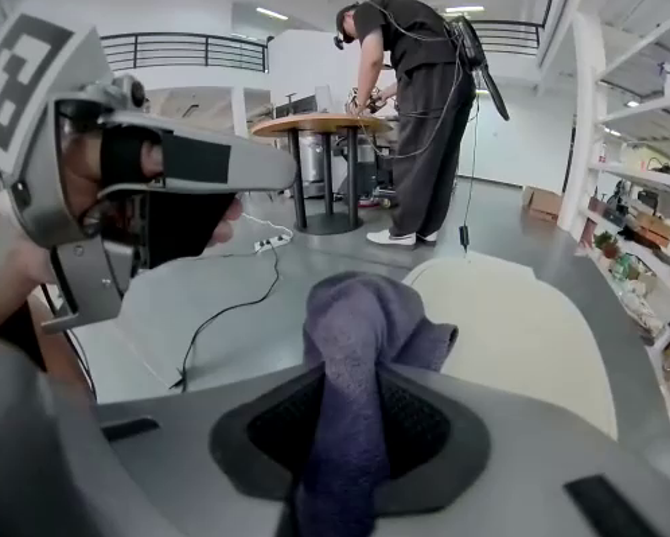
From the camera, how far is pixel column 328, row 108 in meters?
I'd estimate 2.96 meters.
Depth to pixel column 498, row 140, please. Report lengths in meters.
About 3.43 meters.
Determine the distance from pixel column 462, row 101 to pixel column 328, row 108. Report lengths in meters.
Around 3.16 meters, point to point.
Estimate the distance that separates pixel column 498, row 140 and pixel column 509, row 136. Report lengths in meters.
Just about 0.28 meters.
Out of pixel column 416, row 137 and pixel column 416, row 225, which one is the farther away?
Pixel column 416, row 225 is farther.
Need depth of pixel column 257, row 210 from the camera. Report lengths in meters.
Depth: 2.21 meters.
